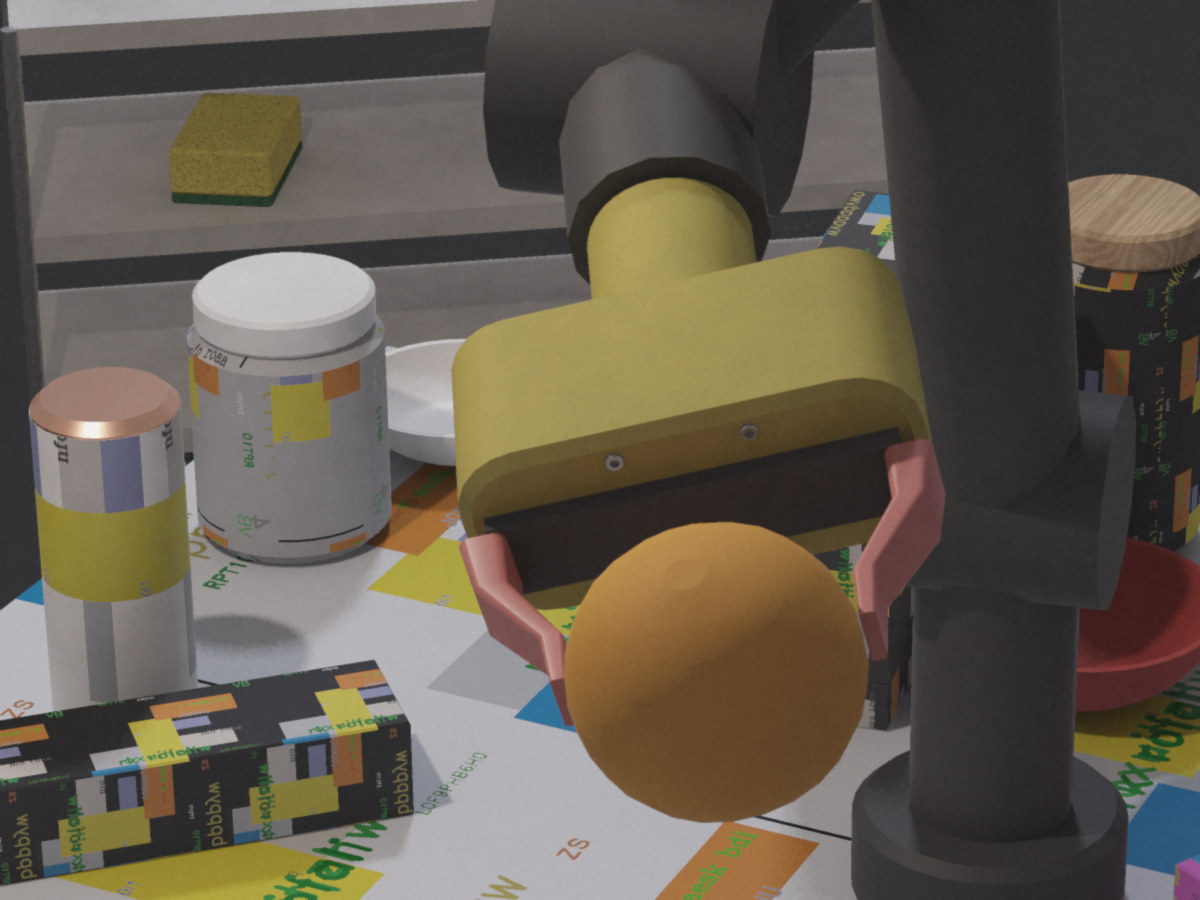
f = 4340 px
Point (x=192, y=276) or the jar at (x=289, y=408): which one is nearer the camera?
jar at (x=289, y=408)
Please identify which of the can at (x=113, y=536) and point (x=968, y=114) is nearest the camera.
point (x=968, y=114)
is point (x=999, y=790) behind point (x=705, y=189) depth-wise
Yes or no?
yes
